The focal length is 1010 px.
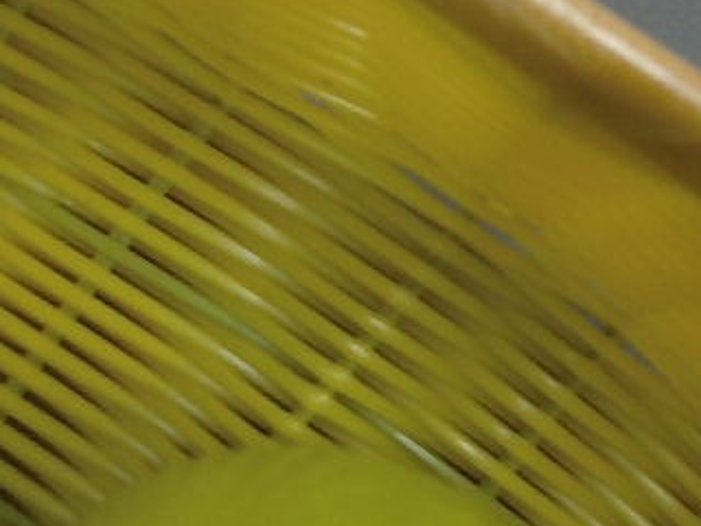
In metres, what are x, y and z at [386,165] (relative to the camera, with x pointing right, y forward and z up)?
(0.006, 0.160, 0.015)

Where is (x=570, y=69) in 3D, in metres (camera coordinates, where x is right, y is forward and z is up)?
(0.023, 0.102, 0.020)

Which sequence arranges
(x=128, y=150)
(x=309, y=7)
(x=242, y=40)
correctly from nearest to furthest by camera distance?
1. (x=309, y=7)
2. (x=242, y=40)
3. (x=128, y=150)

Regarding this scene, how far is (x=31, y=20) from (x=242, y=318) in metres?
0.058

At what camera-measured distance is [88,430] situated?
0.176 metres

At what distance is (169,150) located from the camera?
0.169 m

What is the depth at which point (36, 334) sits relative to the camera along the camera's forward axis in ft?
0.573

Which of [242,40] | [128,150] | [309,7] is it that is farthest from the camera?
[128,150]

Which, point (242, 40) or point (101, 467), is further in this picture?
point (101, 467)

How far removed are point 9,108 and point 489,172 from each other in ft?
0.271

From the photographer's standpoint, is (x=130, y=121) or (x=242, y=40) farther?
(x=130, y=121)

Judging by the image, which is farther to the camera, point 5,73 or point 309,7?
point 5,73

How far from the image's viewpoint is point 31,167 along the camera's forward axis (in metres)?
0.172

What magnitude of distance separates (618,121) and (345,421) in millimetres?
82

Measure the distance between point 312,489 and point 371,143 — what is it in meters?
0.053

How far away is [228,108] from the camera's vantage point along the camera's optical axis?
0.545ft

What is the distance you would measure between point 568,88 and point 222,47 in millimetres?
68

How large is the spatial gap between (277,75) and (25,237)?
5.2 centimetres

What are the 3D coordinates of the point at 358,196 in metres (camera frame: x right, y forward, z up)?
(0.001, 0.164, 0.011)

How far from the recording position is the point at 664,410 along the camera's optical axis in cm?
16.1

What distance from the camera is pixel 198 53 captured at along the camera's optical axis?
0.162m

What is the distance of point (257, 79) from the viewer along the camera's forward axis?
158mm

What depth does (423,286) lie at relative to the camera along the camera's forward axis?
165 millimetres
